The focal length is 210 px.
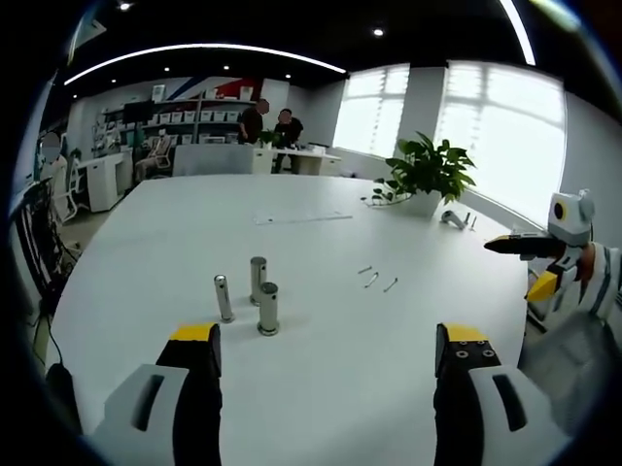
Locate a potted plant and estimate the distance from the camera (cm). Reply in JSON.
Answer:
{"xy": [428, 175], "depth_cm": 73.2}

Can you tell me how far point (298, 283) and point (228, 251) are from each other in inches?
5.68

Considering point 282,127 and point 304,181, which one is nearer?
point 304,181

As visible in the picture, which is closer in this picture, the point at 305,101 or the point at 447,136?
the point at 447,136

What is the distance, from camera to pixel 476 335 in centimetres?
7.6

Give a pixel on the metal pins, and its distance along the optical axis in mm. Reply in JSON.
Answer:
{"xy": [269, 309], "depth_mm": 194}

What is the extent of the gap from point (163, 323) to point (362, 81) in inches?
177.29

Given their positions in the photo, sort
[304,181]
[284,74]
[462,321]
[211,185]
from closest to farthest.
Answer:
1. [462,321]
2. [211,185]
3. [304,181]
4. [284,74]

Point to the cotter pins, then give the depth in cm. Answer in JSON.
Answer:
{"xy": [372, 280], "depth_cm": 34.8}

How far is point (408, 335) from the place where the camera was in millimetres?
239

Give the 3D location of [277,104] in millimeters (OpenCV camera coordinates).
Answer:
(-1263, -3557, 4576)

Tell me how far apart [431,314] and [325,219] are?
1.223 ft

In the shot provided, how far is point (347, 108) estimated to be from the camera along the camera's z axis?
3.645 meters

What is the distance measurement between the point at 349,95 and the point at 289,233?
4.332 meters

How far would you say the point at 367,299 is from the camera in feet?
0.982

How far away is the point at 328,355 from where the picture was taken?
199mm

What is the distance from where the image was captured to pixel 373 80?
9.694ft

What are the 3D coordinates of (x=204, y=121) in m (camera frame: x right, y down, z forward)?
(-2.765, -2.656, 3.592)

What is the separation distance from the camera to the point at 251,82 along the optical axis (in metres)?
3.961

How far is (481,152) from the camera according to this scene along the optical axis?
5.710 feet
